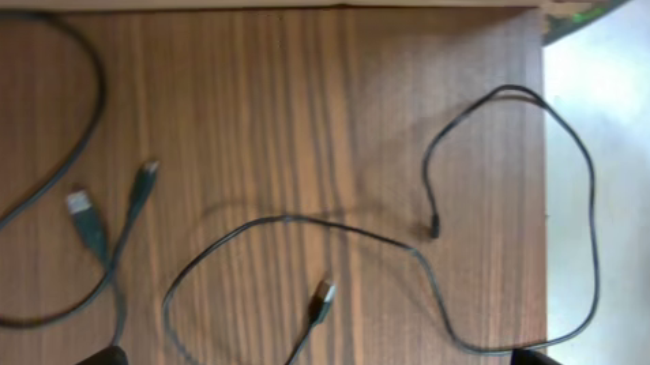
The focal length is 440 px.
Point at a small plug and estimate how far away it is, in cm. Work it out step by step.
Location: (322, 298)
Endpoints: (310, 323), (331, 282)
Apparent span = sqrt((331 - 310)^2 + (323 - 282)^2) = 46 px
True span: about 3.2 cm
Depth = focal length * true span / apparent span = 440 * 3.2 / 46 = 30.6 cm
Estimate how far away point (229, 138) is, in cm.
30.6
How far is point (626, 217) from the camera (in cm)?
118.3
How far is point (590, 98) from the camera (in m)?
1.16
